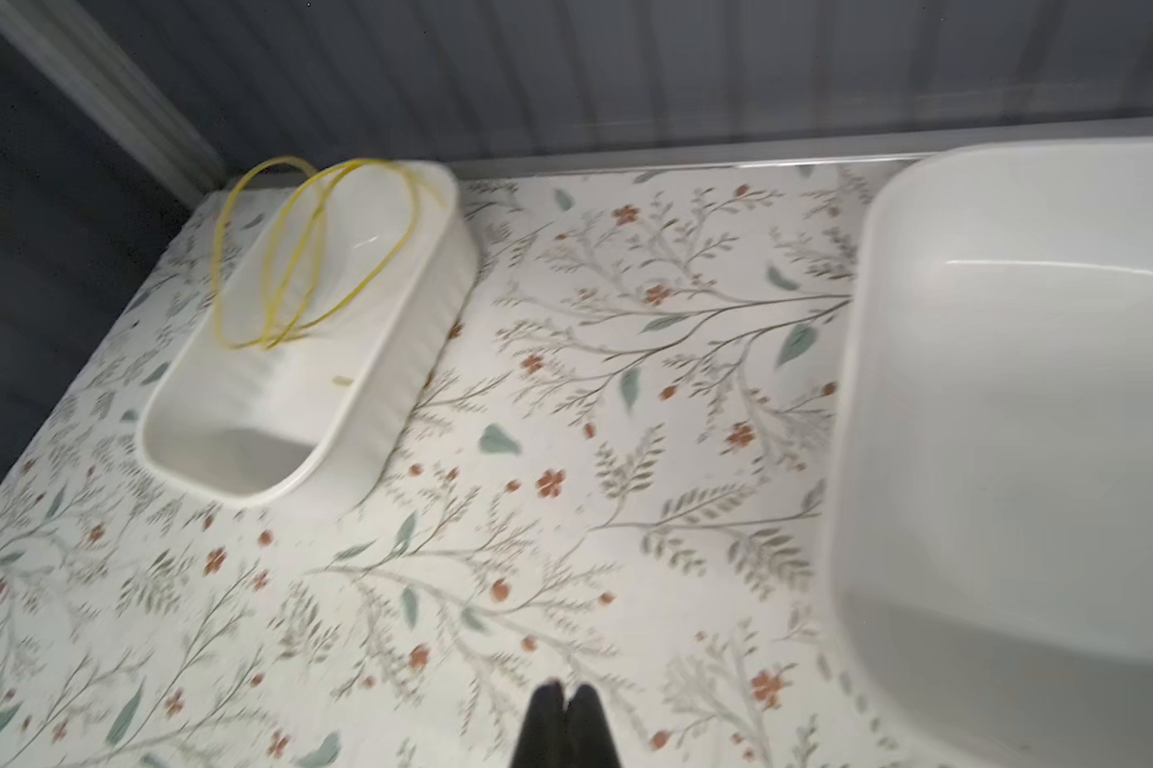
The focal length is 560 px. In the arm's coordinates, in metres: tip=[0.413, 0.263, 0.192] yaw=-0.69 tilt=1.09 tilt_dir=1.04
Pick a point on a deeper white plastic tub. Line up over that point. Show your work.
Deeper white plastic tub: pixel (1106, 531)
Where the gripper would land: (688, 767)
Offset right in the picture ≈ 0.179 m
Offset up in the picture ≈ 0.072 m
Picture right, in the arm's axes = (cos(yaw), sin(yaw)) = (cos(-0.69), sin(-0.69)) = (0.771, -0.637)
Picture up, in the arm's axes = (-sin(yaw), cos(yaw)) = (0.637, 0.771)
Move = offset right × picture right + offset up × picture up = 0.179 × (0.771, -0.637) + 0.072 × (0.637, 0.771) = (0.184, -0.059) m
Goal = tip + move = (0.413, 0.263) + (0.184, -0.059) = (0.597, 0.204) m
Distance to move = √(0.184² + (-0.059)²) = 0.193 m
Lined up to begin with (within 0.02 m)? 0.193 ≥ 0.02, so no
